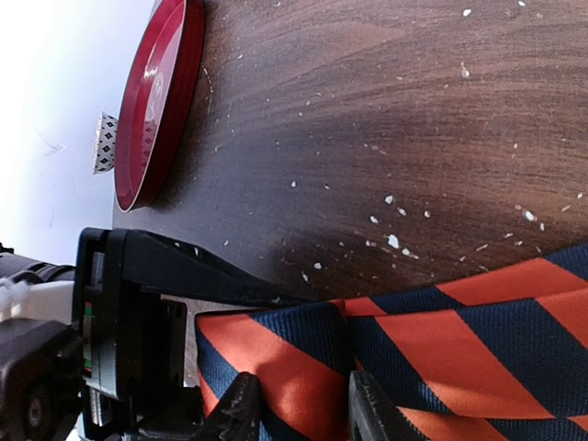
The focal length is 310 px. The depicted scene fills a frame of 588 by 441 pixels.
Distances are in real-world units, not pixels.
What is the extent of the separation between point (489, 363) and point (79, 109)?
2.431 ft

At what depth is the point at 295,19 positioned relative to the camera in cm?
15.8

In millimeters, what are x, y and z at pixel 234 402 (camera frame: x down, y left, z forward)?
(49, 17, 71)

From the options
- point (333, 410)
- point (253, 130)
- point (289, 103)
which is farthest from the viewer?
point (253, 130)

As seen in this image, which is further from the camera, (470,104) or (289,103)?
(289,103)

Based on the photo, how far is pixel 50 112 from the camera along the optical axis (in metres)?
0.48

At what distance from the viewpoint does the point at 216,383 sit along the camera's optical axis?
0.327 ft

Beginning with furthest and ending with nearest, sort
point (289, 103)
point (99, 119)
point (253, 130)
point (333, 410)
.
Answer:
point (99, 119) → point (253, 130) → point (289, 103) → point (333, 410)

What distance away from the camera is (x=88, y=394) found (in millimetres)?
99

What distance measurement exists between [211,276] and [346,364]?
0.06m

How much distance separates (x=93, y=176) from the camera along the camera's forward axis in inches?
22.59

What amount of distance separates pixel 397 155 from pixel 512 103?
46 millimetres

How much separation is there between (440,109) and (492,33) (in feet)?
0.12

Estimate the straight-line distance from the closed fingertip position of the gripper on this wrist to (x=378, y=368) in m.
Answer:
0.03

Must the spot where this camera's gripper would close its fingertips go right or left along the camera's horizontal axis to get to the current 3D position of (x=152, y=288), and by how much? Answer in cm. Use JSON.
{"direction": "left", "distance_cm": 5.6}

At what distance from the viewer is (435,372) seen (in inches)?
3.15

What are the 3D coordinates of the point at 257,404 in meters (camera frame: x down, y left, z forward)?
(0.055, 0.012, 0.081)

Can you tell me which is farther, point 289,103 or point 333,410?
point 289,103

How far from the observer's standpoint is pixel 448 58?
9.3 cm

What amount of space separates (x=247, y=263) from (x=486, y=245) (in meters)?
0.13

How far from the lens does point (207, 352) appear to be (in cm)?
10.5

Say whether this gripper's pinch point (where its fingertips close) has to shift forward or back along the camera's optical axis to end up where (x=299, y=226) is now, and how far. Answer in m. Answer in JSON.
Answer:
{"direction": "forward", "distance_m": 0.057}

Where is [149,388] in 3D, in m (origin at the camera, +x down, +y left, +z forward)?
(0.083, 0.073, 0.125)

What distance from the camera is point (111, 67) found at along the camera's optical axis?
542 millimetres

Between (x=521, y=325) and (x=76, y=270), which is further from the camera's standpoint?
(x=76, y=270)

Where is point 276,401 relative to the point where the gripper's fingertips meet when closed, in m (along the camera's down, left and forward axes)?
(0.002, 0.008, -0.008)

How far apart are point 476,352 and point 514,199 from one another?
46 mm
